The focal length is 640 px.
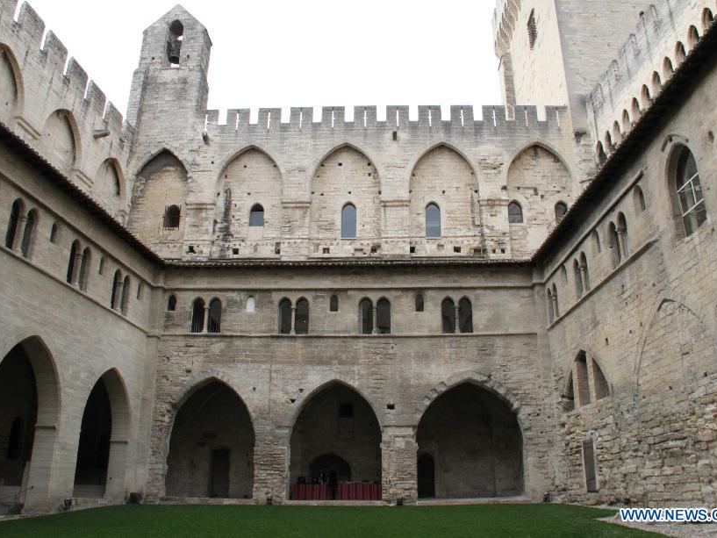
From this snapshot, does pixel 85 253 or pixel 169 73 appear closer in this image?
pixel 85 253

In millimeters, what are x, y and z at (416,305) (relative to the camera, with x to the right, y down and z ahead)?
(2006, 1275, 22064)

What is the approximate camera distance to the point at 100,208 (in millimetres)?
18009

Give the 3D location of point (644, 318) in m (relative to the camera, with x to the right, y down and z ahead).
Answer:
(6.47, 1.11, 14.38)

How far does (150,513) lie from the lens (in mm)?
16181

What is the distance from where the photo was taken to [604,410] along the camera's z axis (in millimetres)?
16437

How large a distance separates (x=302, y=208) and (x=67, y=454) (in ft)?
40.5

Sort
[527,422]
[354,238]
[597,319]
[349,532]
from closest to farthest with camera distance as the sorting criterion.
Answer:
[349,532] → [597,319] → [527,422] → [354,238]

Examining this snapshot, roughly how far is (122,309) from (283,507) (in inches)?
315

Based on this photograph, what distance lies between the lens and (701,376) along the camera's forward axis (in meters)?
12.0

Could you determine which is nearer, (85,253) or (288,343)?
(85,253)

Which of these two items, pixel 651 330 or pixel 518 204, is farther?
pixel 518 204

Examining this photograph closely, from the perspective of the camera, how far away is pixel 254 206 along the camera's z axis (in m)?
25.6

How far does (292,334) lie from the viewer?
21.7 meters

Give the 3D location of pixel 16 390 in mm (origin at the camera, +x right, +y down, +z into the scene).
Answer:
(-10671, 3803, 19973)

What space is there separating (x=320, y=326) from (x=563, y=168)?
11914 mm

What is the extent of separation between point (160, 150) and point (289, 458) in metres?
13.6

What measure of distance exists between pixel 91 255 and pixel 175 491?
9633mm

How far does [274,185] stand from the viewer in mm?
25855

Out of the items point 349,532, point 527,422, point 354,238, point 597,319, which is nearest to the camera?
point 349,532

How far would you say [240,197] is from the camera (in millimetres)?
25709

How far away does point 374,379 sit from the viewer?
2115 cm

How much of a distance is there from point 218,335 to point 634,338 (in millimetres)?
13247
